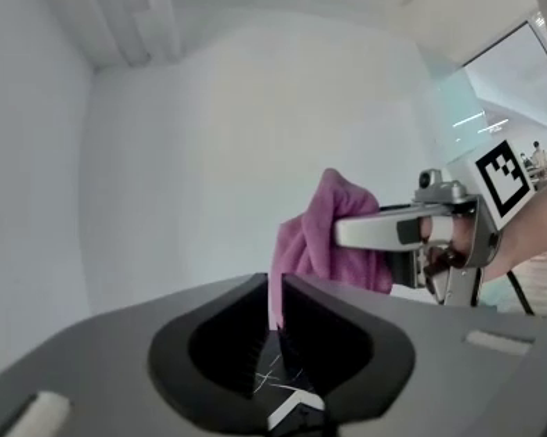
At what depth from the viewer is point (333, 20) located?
1224 mm

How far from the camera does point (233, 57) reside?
104.8 centimetres

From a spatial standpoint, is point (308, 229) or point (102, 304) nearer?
point (308, 229)

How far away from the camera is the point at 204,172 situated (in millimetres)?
1042

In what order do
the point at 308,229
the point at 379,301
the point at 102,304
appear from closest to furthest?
the point at 379,301, the point at 308,229, the point at 102,304

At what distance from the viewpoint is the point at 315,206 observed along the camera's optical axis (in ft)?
0.546

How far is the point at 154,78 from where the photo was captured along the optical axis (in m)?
0.918

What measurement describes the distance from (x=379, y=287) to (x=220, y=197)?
0.990m

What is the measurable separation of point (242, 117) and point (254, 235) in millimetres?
663

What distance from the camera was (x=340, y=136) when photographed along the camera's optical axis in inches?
47.87

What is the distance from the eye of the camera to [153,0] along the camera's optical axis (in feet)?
1.649

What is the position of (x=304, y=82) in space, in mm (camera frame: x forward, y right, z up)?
(1160, 207, 875)

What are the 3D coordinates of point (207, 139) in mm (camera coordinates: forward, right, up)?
(1036, -358, 415)

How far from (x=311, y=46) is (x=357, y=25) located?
66.2 centimetres

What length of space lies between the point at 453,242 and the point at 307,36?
5.595ft

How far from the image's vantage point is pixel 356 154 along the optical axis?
48.94 inches

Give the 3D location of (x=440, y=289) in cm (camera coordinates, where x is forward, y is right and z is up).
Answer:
(15.3, 14.1, -6.7)

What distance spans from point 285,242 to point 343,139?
1230 mm

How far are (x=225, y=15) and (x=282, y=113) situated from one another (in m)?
0.889

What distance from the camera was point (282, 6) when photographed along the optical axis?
113.7 cm

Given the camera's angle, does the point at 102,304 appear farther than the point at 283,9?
No

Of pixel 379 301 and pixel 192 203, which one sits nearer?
pixel 379 301

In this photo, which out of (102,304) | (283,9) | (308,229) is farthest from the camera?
(283,9)
